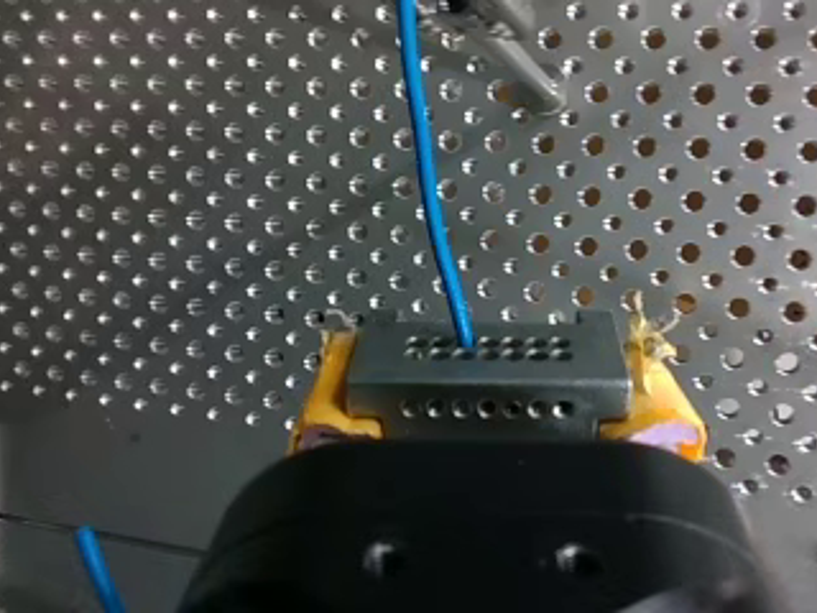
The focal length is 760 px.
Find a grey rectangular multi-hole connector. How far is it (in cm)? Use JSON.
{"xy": [537, 384], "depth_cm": 11.1}
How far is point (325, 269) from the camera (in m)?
0.338
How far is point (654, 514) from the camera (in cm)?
7.8
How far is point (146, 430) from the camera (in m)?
0.372
